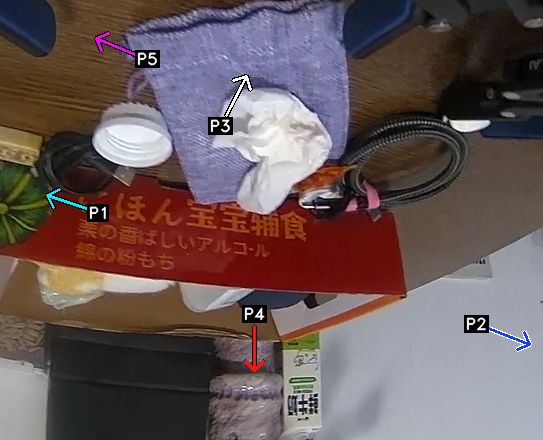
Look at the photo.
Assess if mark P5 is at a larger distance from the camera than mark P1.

No

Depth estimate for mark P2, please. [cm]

134.3

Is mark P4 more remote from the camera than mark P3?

Yes

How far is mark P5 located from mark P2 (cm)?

163.1

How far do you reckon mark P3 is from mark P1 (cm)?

14.7

